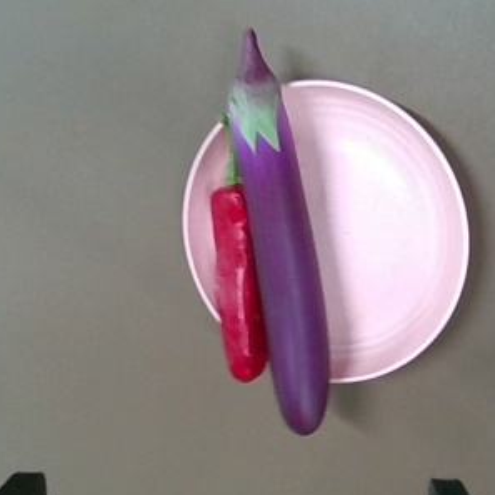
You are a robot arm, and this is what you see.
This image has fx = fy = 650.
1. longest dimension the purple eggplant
I'd put the purple eggplant at 24.7 centimetres.
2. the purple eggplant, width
Somewhere near 3.7 centimetres.
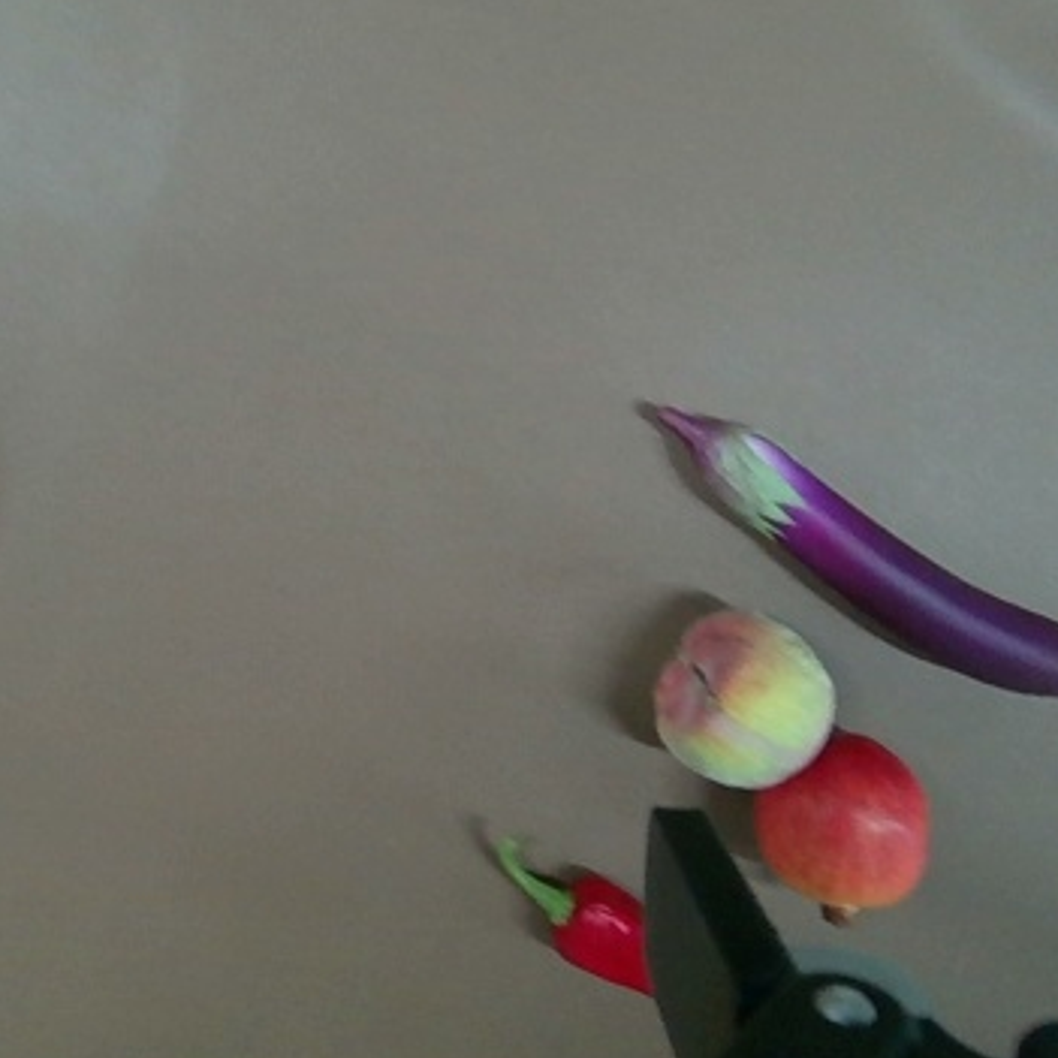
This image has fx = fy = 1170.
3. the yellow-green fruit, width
Somewhere near 7.4 centimetres.
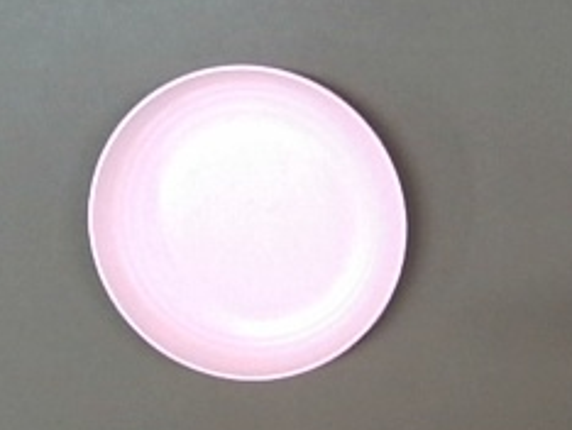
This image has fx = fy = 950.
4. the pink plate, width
Somewhere near 19.8 centimetres.
